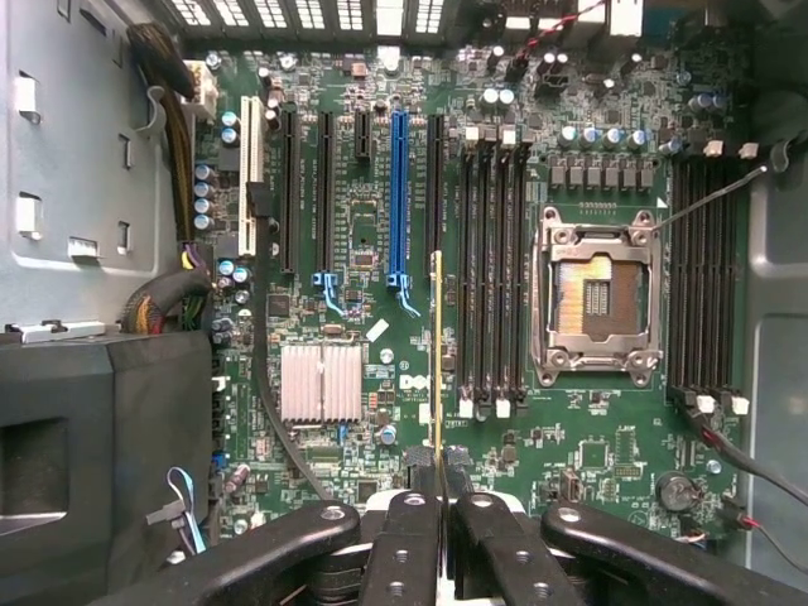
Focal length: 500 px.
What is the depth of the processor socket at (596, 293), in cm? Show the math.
Actual span: about 8.4 cm
Edges: (596, 225), (596, 370)
Span in pixels = 370 - 225 = 145 px
Distance from the camera = focal length * actual span / span in pixels = 500 * 8.4 / 145 = 29.0 cm
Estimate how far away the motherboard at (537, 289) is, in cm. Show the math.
Actual span: about 30.7 cm
Edges: (216, 294), (742, 286)
Span in pixels = sqrt((742 - 216)^2 + (294 - 286)^2) = 526 px
Distance from the camera = focal length * actual span / span in pixels = 500 * 30.7 / 526 = 29.2 cm
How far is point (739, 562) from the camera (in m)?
0.30
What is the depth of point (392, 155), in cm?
27.8
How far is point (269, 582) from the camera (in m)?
0.09
